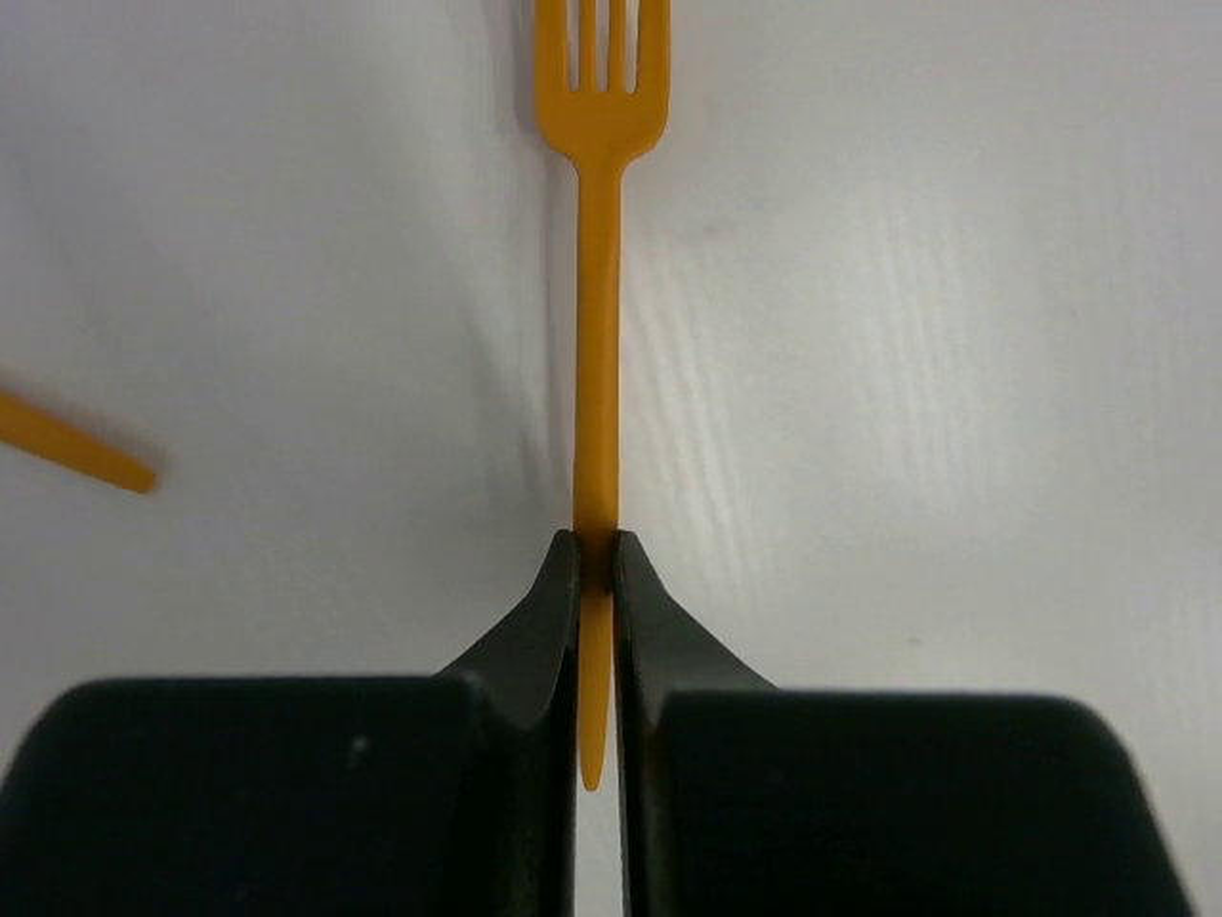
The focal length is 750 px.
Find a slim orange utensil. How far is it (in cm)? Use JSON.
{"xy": [600, 128], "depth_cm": 12.7}
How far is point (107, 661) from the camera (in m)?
0.149
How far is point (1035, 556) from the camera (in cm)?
18.3
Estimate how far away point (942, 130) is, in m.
0.150
